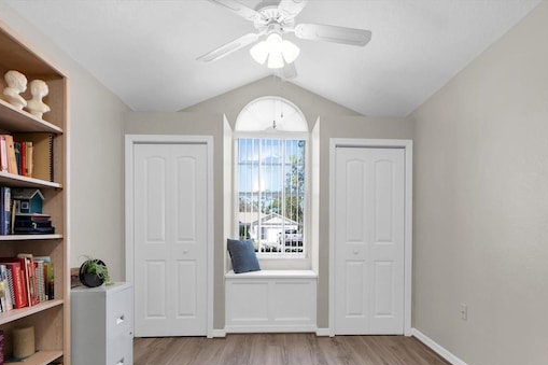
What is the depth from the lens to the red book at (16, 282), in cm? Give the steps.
Opposite edges: (13, 262), (21, 308)
Actual size parallel to the image plane ≈ 24.2 cm
Size in the image = √((21 - 13)² + (308 - 262)²) = 47 px
Focal length ≈ 340 px
Distance from the camera = focal length · actual size / size in the image = 340 · 24.2 / 47 = 175.1 cm
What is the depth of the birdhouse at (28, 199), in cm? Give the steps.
Opposite edges: (12, 199), (44, 199)
Actual size parallel to the image plane ≈ 17.5 cm
Size in the image = 44 - 12 = 32 px
Distance from the camera = focal length · actual size / size in the image = 340 · 17.5 / 32 = 185.9 cm
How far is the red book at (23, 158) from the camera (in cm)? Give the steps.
Opposite edges: (22, 141), (24, 175)
Actual size parallel to the image plane ≈ 19.4 cm
Size in the image = √((24 - 22)² + (175 - 141)²) = 34 px
Distance from the camera = focal length · actual size / size in the image = 340 · 19.4 / 34 = 194.0 cm
